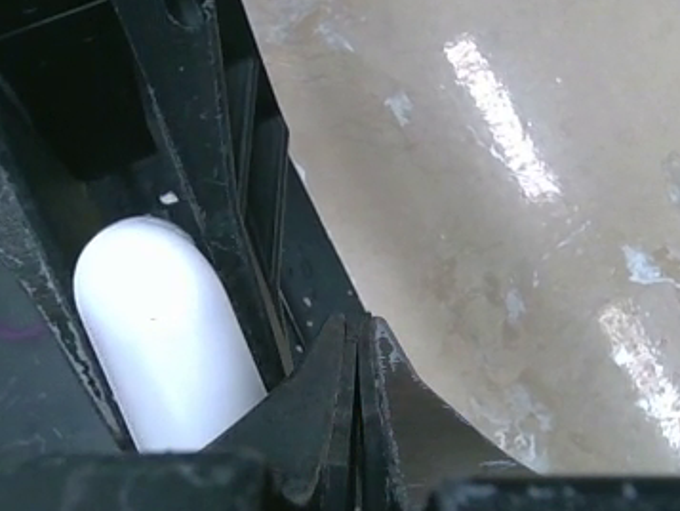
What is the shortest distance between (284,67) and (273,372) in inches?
13.12

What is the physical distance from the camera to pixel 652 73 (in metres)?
0.41

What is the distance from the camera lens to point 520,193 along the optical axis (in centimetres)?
40.7

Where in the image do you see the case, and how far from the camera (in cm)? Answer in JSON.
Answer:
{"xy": [164, 330], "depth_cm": 13.5}

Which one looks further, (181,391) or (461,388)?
(461,388)

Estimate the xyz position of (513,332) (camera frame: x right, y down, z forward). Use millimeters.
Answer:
(91, 41, 393)

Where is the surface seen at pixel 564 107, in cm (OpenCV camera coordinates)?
(12.5, -8.2, 41.1)

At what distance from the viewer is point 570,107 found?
0.41m

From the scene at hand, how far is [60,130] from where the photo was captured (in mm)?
170

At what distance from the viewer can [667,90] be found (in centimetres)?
40.1

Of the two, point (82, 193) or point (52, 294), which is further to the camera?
point (82, 193)

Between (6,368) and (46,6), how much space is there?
0.34 m

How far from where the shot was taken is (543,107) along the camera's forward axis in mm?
414

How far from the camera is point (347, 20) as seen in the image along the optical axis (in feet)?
1.48

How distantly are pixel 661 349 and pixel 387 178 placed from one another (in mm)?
172

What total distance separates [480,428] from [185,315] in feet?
0.93

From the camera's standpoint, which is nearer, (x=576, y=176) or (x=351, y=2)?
(x=576, y=176)

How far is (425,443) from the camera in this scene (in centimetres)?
8.3
